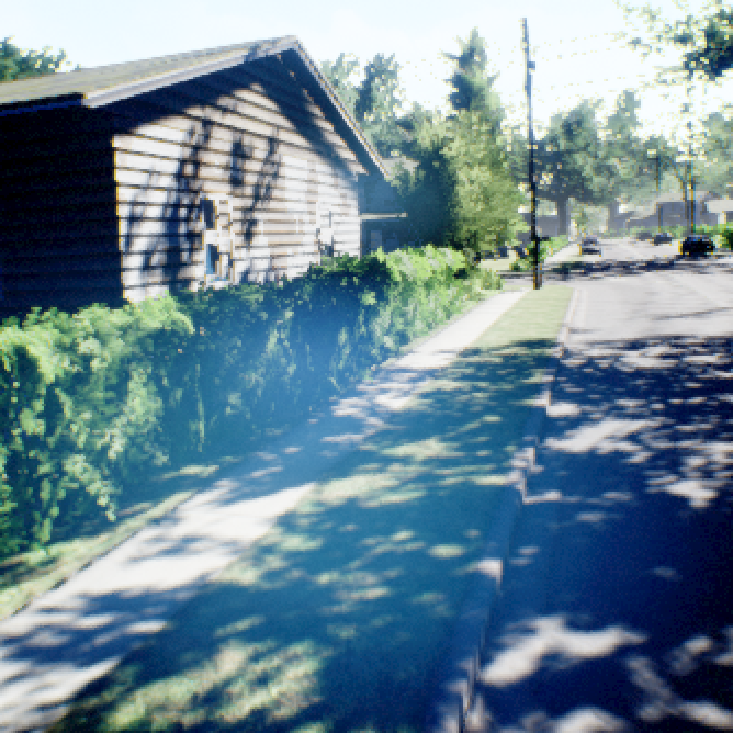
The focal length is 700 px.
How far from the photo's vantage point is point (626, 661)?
468 cm

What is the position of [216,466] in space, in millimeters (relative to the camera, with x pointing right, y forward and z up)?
(-1856, 8794, -1159)

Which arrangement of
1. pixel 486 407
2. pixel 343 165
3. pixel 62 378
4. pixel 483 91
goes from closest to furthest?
pixel 62 378 < pixel 486 407 < pixel 343 165 < pixel 483 91

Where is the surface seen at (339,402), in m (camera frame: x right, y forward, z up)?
(-0.46, 11.40, -0.50)

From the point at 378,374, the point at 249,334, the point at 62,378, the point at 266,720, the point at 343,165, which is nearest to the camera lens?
the point at 266,720

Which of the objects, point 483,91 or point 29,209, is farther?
point 483,91

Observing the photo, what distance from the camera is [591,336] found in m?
17.6

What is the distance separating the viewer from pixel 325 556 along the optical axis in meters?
6.00

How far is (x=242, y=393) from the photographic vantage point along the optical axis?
9.45 meters

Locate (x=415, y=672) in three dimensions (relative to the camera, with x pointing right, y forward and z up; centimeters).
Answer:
(28, 445, -175)

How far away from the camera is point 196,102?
35.4 feet

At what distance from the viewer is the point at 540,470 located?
26.8 feet

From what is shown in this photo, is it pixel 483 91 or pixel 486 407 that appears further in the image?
pixel 483 91

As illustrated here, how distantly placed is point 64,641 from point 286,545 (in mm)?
1894

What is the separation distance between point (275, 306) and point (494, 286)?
65.4 feet

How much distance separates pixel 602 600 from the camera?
5399 millimetres

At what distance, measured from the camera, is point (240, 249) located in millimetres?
12352

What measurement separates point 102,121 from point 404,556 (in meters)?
6.85

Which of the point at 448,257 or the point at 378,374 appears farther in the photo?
the point at 448,257

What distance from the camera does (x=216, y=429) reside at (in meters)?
9.30

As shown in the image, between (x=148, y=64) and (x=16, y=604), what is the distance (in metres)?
9.56

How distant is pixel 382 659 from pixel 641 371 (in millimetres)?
10026

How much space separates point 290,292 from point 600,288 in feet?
76.9
